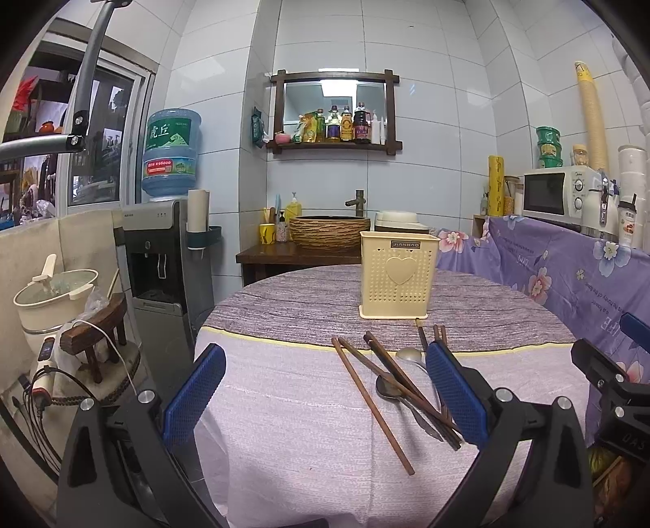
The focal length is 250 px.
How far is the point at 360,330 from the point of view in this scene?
411 mm

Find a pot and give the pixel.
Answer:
[56, 293]

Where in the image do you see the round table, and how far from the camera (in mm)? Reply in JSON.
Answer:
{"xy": [284, 426], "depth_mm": 212}

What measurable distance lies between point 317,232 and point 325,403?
0.831m

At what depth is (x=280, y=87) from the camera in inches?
46.63

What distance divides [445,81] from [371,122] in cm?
66.1

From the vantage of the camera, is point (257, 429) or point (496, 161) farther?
point (496, 161)

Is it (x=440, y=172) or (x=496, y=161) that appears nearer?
(x=496, y=161)

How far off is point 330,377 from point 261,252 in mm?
857

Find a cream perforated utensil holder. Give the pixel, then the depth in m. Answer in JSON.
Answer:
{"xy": [398, 280], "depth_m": 0.427}

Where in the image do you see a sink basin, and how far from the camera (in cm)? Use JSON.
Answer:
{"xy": [329, 231], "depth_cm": 100.7}

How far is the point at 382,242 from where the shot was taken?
40.9 cm

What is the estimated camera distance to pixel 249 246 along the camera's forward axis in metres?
1.184

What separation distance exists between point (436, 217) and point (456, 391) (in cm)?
147.8

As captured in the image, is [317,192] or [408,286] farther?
[317,192]

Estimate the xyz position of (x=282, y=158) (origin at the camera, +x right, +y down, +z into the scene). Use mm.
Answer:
(-253, -674, 1343)

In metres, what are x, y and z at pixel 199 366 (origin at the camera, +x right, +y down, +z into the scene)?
(-0.049, 0.037, 0.084)

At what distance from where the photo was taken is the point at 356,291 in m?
0.593

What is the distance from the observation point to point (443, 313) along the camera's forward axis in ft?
1.521

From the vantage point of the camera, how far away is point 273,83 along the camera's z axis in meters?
1.192

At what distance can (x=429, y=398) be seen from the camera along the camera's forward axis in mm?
245

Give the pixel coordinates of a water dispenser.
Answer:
[162,260]
